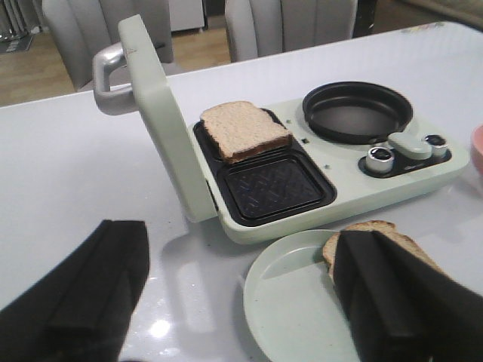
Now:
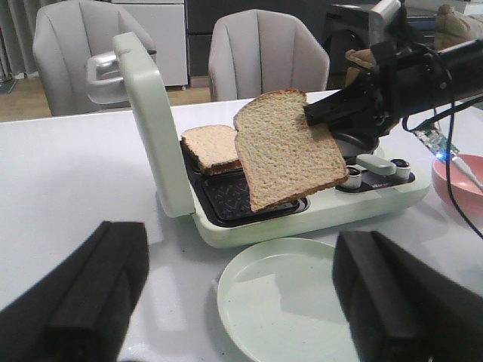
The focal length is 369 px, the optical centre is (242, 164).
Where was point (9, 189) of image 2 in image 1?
[35, 179]
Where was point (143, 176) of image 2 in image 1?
hidden
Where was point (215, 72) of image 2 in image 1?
[232, 21]
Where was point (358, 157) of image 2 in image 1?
[389, 136]
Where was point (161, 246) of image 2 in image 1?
[186, 240]
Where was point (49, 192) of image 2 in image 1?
[74, 181]
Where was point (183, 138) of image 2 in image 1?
[201, 121]
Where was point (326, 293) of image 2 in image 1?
hidden
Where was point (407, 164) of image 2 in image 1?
[443, 142]
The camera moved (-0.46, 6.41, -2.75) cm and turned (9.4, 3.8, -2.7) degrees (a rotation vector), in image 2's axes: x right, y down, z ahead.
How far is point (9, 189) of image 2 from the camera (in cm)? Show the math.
Same point in image 1: (35, 179)
Lens distortion: small
Without the rotation = (35, 179) rotated by (-9.4, -3.8, 2.7) degrees = (-5, 231)
Parallax in y = 231 - 189 = 42 px
Pixels from centre = 231 - 164 = 67 px
Depth = (focal length · move down - pixels from centre · move ahead) / parallax = (369 · 6.41 - 67 · (-2.75)) / 42 = (2365.29 - (-184.25)) / 42 = 2549.54 / 42 = 60.7 cm
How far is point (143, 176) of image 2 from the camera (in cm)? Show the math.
Same point in image 1: hidden, so can't triangulate
Estimated depth ≈ 63.9 cm
